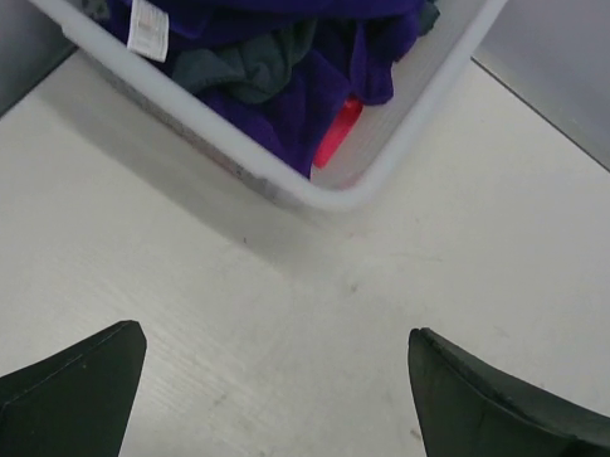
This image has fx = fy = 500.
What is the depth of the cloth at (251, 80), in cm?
33.6
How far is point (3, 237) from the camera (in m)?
0.340
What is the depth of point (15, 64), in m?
0.375
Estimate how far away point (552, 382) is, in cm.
43.6
